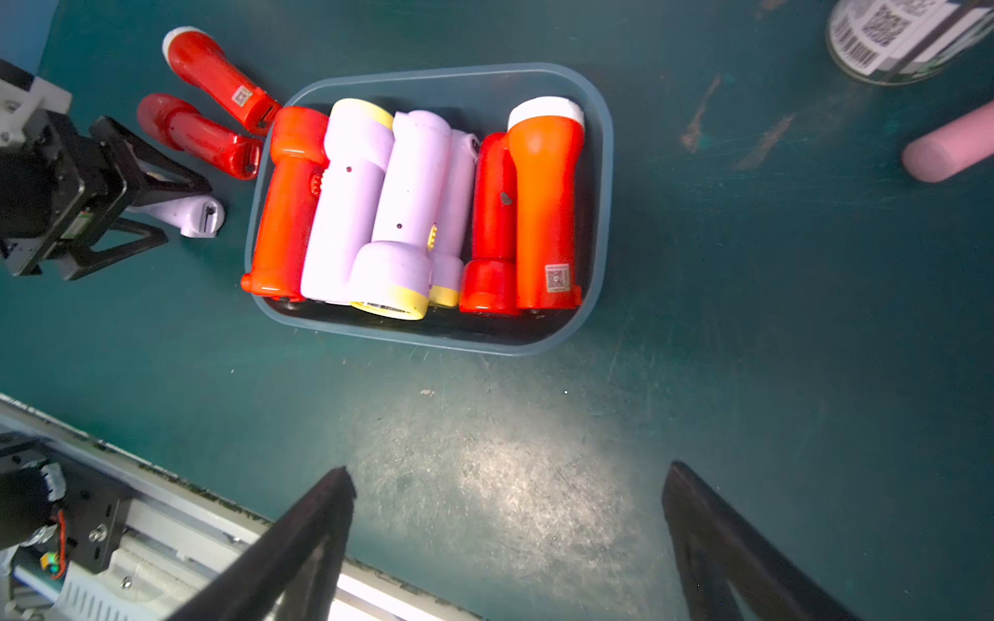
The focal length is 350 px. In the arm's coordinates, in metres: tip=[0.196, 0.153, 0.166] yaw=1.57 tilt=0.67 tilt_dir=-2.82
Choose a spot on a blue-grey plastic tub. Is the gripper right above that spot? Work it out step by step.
Blue-grey plastic tub: at (474, 95)
Going straight down, the gripper lands at: (551, 411)
Offset right in the picture: about -0.043 m
Offset up in the picture: about 0.195 m
Picture right, in the arm's axes = (cos(yaw), sin(yaw)) = (cos(1.57), sin(1.57)) = (0.001, 1.000)
Picture up, in the arm's axes = (-sin(yaw), cos(yaw)) = (-1.000, 0.001)
Move = offset right * picture right + offset up * picture up = -0.043 * (0.001, 1.000) + 0.195 * (-1.000, 0.001) = (-0.195, -0.043) m
Goal = tip + move = (0.196, 0.153) + (-0.195, -0.043) = (0.001, 0.110) m
Distance to move = sqrt((-0.195)^2 + (-0.043)^2) = 0.200 m
Lined up (within 0.02 m)? 0.200 >= 0.02, so no
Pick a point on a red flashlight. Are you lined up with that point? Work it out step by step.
Red flashlight: at (171, 119)
Going straight down, the gripper lands at: (551, 411)
Offset right in the picture: about -0.342 m
Offset up in the picture: about 0.234 m
Picture right, in the arm's axes = (cos(yaw), sin(yaw)) = (cos(1.57), sin(1.57)) = (0.001, 1.000)
Picture up, in the arm's axes = (-sin(yaw), cos(yaw)) = (-1.000, 0.001)
Move = offset right * picture right + offset up * picture up = -0.342 * (0.001, 1.000) + 0.234 * (-1.000, 0.001) = (-0.234, -0.342) m
Goal = tip + move = (0.196, 0.153) + (-0.234, -0.342) = (-0.038, -0.189) m
Distance to move = sqrt((-0.234)^2 + (-0.342)^2) = 0.414 m
Lined up (within 0.02 m)? 0.414 >= 0.02, so no
